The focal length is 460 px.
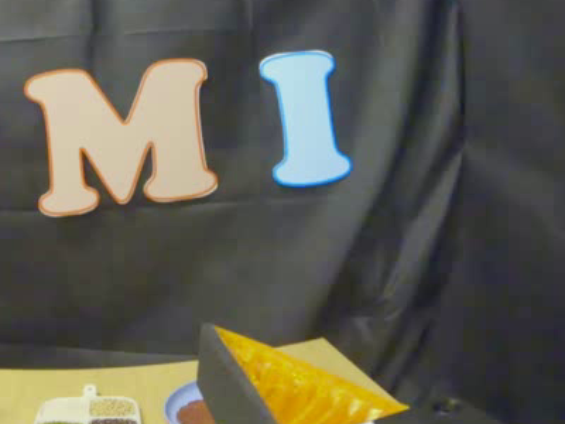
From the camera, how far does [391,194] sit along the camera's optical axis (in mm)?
971

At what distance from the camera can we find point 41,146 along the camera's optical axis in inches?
30.17

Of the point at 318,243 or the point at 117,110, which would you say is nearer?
the point at 117,110

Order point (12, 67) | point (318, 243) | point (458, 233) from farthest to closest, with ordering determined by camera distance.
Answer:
1. point (458, 233)
2. point (318, 243)
3. point (12, 67)

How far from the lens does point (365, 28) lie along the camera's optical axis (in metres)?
0.93

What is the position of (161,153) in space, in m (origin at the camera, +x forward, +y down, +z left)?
(0.837, -0.125, 0.224)

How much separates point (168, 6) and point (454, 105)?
2.185 ft

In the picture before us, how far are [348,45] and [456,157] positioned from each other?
37.3 centimetres

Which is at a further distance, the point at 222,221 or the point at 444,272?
the point at 444,272

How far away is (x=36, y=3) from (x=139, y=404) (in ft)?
2.86

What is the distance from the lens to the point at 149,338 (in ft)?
2.88

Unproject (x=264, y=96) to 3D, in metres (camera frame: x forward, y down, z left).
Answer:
(0.886, -0.253, 0.027)

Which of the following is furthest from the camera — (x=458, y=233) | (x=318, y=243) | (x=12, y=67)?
(x=458, y=233)

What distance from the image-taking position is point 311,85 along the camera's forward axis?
2.971 ft

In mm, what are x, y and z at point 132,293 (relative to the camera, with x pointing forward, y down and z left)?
(856, 185, 281)

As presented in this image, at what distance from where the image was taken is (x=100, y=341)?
855 mm

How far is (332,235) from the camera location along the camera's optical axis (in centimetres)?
93.7

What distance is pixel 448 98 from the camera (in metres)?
0.97

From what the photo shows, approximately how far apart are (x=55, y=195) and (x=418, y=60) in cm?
81.8

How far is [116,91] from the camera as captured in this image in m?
0.80

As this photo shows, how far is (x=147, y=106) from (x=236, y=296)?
0.46 meters

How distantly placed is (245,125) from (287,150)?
101mm
